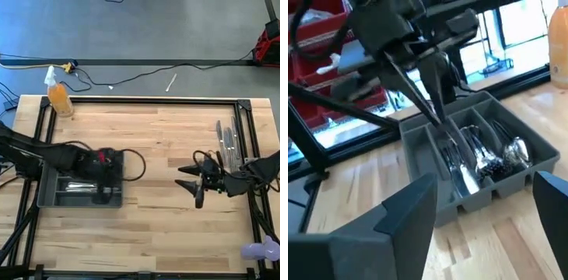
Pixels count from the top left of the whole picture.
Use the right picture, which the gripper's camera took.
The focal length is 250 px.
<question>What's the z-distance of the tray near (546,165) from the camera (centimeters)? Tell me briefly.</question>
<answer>Approximately 38.8 cm.</answer>
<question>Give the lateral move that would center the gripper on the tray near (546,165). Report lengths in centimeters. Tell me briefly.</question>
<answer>From here, 11.4 cm right.</answer>
